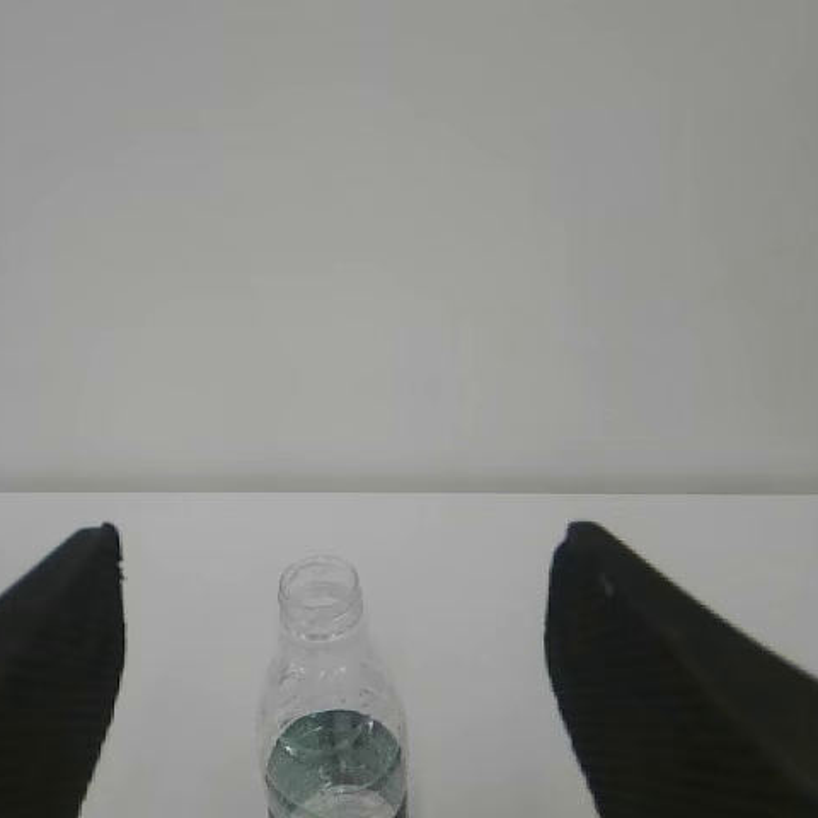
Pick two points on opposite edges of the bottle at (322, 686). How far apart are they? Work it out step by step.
Actual span ≈ 4.9 cm
Edges: (264, 686), (392, 686)
Apparent span = 392 - 264 = 128 px
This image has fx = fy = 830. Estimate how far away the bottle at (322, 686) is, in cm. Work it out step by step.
Depth = focal length × actual span / apparent span = 830 × 4.9 / 128 = 31.8 cm
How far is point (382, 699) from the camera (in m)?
0.31
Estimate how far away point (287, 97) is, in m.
0.52
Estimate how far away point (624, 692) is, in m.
0.10
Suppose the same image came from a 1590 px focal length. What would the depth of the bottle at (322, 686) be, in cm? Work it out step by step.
Depth = focal length × actual span / apparent span = 1590 × 4.9 / 128 = 60.9 cm
